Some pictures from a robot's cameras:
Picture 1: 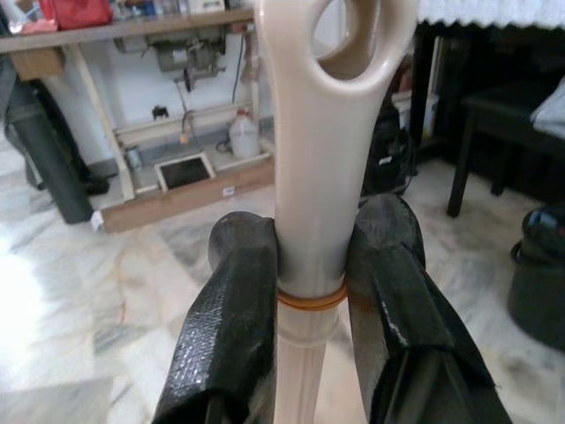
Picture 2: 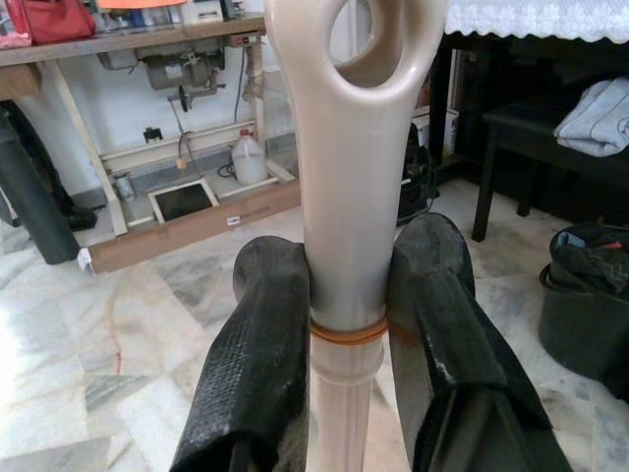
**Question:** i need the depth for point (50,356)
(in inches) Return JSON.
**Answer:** {"result_in": 44.9}

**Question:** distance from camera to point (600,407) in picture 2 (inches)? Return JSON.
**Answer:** {"result_in": 35.2}

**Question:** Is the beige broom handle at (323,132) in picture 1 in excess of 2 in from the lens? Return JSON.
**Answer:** {"result": true}

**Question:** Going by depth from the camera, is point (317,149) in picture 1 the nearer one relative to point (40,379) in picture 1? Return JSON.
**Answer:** {"result": true}

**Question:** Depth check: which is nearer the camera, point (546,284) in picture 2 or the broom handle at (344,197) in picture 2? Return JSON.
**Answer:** {"result": "broom handle at (344,197) in picture 2"}

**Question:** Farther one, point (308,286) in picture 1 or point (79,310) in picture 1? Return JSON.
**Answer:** {"result": "point (79,310) in picture 1"}

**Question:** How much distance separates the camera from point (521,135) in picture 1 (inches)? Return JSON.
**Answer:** {"result_in": 39.6}

